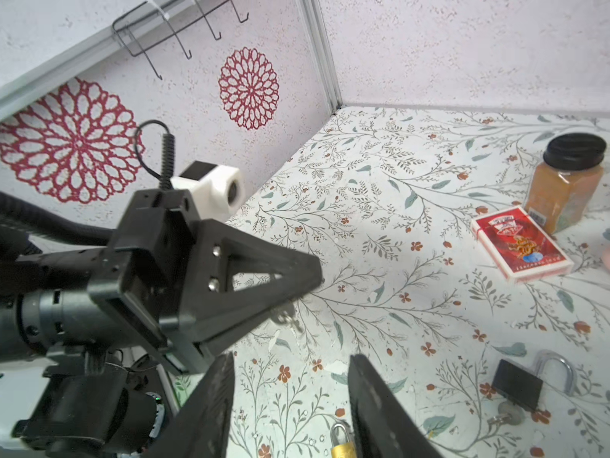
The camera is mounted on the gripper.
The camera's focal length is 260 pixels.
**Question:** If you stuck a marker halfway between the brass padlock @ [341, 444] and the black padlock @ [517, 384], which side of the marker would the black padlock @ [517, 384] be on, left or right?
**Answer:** right

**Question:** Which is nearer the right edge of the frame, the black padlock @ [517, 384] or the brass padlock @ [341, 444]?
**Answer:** the black padlock

